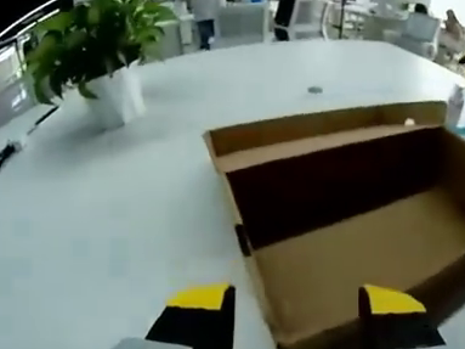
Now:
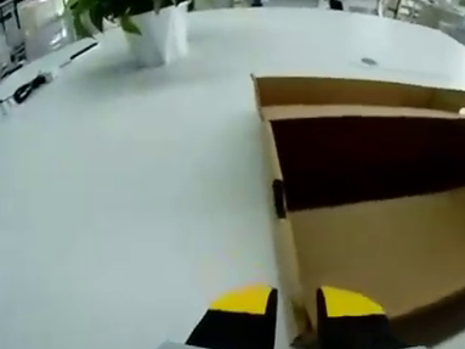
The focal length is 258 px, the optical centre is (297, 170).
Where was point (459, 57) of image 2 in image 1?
[406, 64]
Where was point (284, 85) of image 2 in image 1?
[237, 132]
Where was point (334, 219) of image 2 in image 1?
[301, 247]
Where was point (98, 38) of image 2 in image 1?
[59, 102]
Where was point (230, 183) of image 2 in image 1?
[202, 231]
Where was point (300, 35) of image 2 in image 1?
[248, 75]
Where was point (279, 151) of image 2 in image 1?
[237, 199]
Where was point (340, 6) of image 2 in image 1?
[285, 35]
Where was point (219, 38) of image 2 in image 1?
[172, 90]
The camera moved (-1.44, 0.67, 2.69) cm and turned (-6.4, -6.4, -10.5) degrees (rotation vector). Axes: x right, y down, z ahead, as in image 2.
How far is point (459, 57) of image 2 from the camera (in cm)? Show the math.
Match in image 1: (406, 64)
Lens distortion: too large to triangulate
Estimated depth ≈ 72.3 cm
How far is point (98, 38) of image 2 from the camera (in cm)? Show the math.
Match in image 1: (59, 102)
Lens distortion: too large to triangulate
Estimated depth ≈ 68.7 cm
